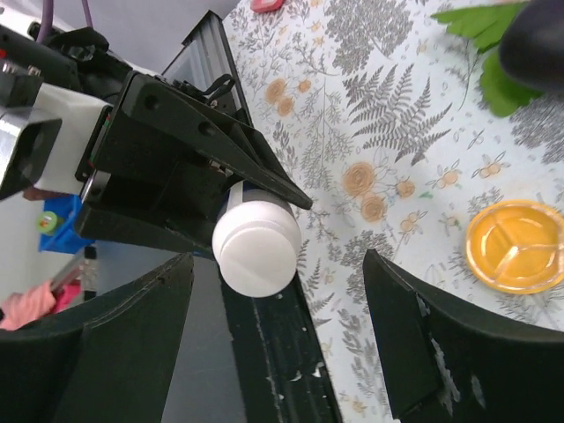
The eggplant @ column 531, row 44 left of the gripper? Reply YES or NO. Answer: NO.
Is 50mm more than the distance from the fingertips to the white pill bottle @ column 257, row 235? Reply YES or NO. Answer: YES.
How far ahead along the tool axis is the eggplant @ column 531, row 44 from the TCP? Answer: About 17.5cm.
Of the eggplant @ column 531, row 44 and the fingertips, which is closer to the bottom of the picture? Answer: The fingertips.
